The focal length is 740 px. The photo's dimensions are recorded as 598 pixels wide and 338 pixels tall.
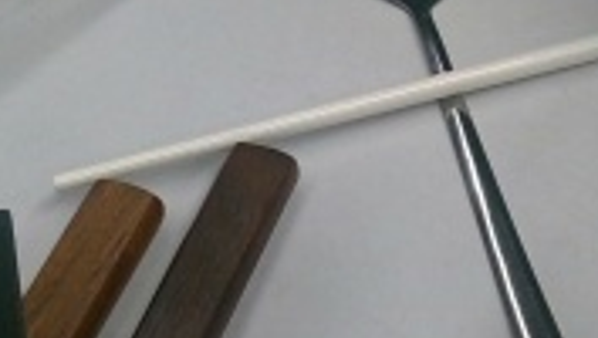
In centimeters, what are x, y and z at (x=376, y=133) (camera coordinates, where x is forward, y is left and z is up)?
(18.7, -2.0, 0.9)

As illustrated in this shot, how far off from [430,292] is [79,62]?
4.33 inches

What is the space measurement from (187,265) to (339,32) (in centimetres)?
9.3

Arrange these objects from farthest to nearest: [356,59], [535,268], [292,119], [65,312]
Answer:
[356,59] > [292,119] > [535,268] > [65,312]

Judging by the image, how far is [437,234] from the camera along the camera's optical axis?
0.548ft

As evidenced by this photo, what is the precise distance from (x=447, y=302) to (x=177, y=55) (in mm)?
99

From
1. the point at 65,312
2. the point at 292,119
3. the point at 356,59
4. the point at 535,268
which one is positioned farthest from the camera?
the point at 356,59

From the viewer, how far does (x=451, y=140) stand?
0.186m

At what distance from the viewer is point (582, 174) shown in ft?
0.596

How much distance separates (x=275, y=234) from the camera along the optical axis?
0.164 meters

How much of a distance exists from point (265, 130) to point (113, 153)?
0.037 metres

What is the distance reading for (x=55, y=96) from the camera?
188mm

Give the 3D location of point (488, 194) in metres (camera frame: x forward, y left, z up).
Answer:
(0.175, -0.045, -0.006)

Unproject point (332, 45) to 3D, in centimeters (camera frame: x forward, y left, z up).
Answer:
(20.8, -1.0, 3.5)

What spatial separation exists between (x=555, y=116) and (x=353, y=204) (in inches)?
2.53

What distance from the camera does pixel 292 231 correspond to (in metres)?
0.165

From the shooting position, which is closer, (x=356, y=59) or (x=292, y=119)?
(x=292, y=119)

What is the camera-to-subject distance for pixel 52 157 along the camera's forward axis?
176 mm

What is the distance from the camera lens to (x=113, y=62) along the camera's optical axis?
19.8cm

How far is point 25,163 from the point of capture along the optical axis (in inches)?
6.84

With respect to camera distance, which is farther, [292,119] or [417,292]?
[292,119]
